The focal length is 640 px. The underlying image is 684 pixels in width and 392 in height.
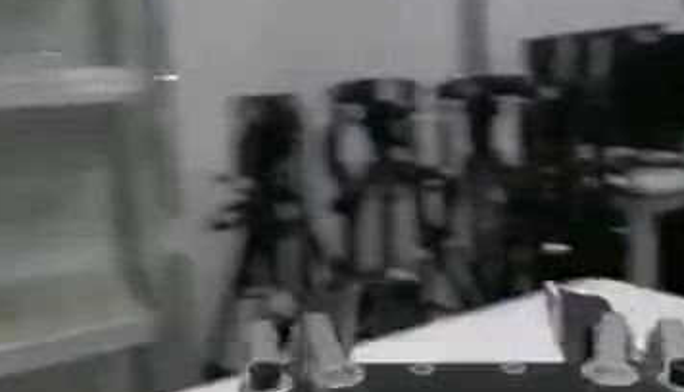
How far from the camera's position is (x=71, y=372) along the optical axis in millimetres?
1262

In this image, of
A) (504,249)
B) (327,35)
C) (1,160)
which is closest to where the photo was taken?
(1,160)

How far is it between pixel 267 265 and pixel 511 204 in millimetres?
599

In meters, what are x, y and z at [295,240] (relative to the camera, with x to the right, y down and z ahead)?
(-0.079, 0.077, 1.146)

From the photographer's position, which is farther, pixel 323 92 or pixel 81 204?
pixel 323 92

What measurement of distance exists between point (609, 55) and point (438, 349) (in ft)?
4.528

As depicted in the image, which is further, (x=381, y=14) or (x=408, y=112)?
(x=381, y=14)

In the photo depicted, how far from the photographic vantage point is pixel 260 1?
1.619 meters

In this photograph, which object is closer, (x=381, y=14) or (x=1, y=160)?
(x=1, y=160)

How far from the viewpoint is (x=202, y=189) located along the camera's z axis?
5.134 ft

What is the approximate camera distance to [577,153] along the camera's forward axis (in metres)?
1.529

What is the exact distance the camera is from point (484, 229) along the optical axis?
1.482 m

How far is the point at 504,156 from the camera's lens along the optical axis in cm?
149.7

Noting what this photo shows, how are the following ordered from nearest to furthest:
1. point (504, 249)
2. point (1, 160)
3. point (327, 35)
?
1. point (1, 160)
2. point (504, 249)
3. point (327, 35)

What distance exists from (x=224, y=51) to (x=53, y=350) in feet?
2.852

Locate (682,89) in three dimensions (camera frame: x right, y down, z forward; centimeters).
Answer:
(90.9, -28.2, 157.8)

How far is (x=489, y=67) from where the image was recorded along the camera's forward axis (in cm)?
197.8

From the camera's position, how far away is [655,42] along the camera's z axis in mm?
1571

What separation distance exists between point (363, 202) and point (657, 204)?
74.7cm

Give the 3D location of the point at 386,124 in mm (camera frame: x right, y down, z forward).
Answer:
(99, -154, 1338)

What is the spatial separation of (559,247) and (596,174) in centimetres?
24.7

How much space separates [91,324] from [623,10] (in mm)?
2073

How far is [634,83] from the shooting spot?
1.660m
